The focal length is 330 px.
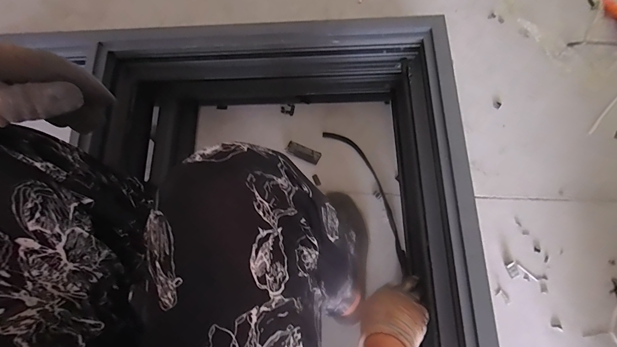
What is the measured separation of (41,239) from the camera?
0.254m

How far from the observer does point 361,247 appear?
2.085 ft

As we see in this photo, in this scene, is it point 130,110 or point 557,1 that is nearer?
point 130,110

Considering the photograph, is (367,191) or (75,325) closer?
(75,325)

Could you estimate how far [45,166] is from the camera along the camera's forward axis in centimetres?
26.6

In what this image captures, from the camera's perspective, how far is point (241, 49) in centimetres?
56.4

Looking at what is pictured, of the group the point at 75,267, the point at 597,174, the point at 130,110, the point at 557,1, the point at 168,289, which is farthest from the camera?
the point at 557,1

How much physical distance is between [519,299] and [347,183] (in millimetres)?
397

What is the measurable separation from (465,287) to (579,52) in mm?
694

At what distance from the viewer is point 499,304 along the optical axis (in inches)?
24.89

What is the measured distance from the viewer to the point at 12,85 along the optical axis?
0.224 m

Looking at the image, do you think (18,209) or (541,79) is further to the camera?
(541,79)

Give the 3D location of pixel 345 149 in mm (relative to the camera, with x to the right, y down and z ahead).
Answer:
(82, -53, 722)

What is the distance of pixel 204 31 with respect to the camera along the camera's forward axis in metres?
0.554

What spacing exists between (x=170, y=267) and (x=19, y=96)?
0.509 ft

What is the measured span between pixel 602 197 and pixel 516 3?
506mm

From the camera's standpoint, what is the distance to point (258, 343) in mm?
208

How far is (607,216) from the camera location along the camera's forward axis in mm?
669

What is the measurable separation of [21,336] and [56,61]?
0.681 feet

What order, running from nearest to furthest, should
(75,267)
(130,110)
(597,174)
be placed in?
(75,267) → (130,110) → (597,174)

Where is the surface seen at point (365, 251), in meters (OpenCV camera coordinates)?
(0.111, 0.151, 0.636)

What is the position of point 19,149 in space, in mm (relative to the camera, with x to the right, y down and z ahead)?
(-228, -19, 259)

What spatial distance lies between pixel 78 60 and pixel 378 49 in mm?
521
